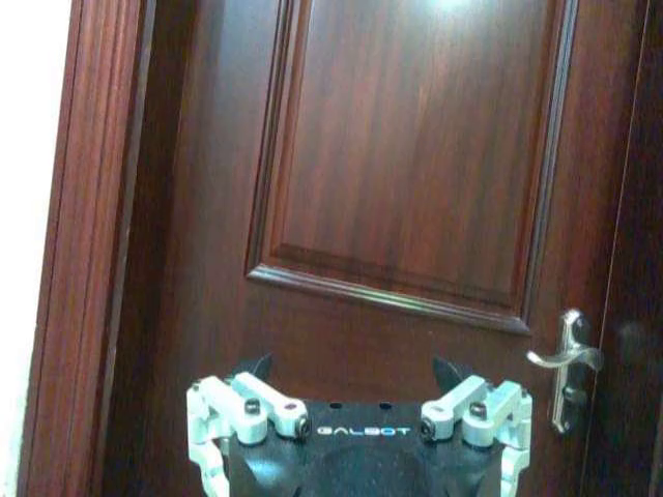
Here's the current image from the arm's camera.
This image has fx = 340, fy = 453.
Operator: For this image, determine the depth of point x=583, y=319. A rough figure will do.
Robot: about 0.53m
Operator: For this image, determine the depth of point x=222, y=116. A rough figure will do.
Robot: about 0.47m
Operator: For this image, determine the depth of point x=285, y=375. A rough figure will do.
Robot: about 0.49m
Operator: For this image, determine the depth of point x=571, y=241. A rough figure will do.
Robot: about 0.53m
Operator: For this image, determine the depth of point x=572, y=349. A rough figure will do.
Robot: about 0.51m
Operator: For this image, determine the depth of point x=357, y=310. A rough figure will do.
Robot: about 0.50m
